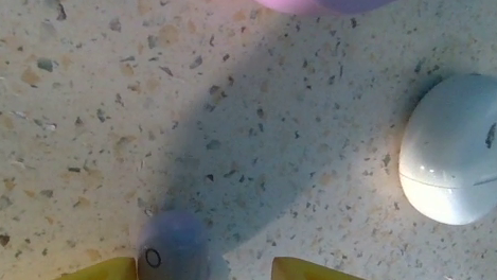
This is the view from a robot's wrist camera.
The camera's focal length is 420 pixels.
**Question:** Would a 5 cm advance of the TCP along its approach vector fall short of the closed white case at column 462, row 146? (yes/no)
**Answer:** No

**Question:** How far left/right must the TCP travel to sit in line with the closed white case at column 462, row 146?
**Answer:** Right by 7.4 cm

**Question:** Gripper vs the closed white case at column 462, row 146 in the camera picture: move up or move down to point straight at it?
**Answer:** Up

